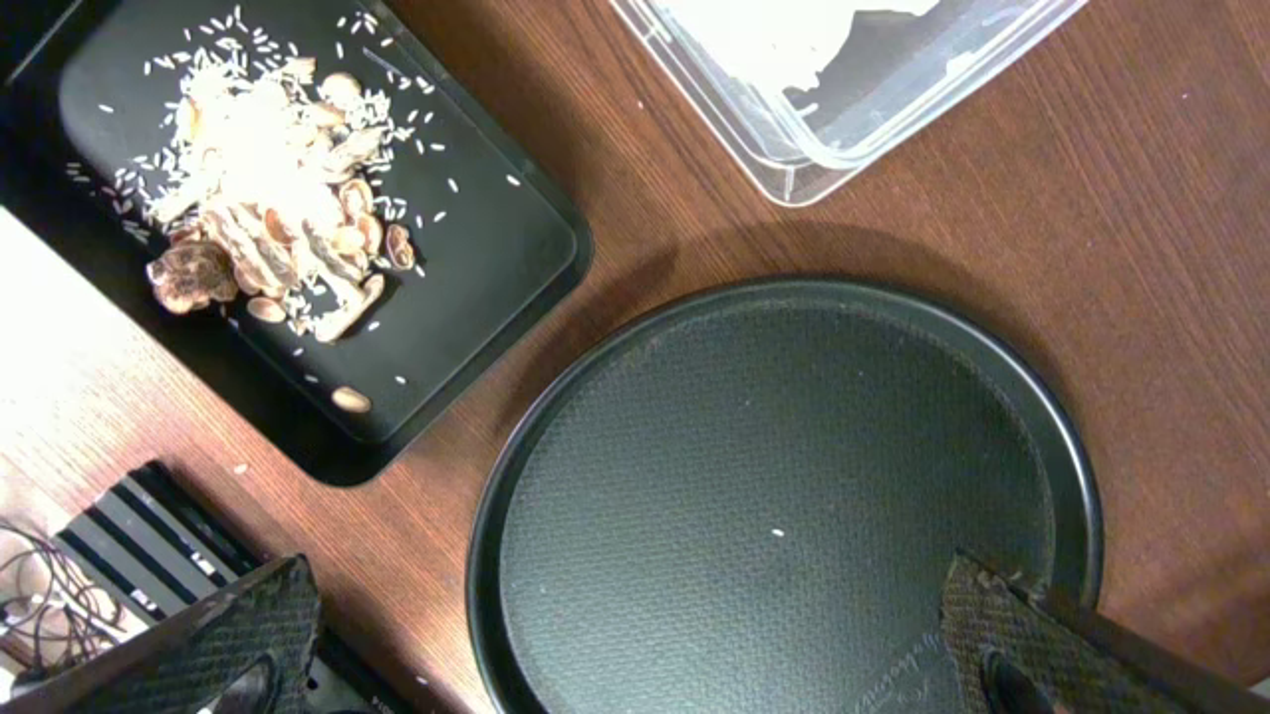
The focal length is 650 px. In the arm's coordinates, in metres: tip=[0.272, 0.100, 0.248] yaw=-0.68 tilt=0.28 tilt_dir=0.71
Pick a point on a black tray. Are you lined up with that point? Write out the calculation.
Black tray: at (800, 437)
Spot straight below the gripper: (611, 336)
Offset right in the picture ≈ 0.107 m
Offset up in the picture ≈ -0.060 m
Picture right, in the arm's axes = (cos(yaw), sin(yaw)) = (cos(-0.68), sin(-0.68)) = (0.778, -0.629)
Picture up, in the arm's axes = (-sin(yaw), cos(yaw)) = (0.629, 0.778)
Move = offset right × picture right + offset up × picture up = 0.107 × (0.778, -0.629) + (-0.060) × (0.629, 0.778) = (0.046, -0.114) m
Target = tip + move = (0.272, 0.100) + (0.046, -0.114) = (0.318, -0.014) m
Distance to move = √(0.046² + (-0.114)²) = 0.123 m
Lined up (within 0.02 m)? 0.123 ≥ 0.02, so no
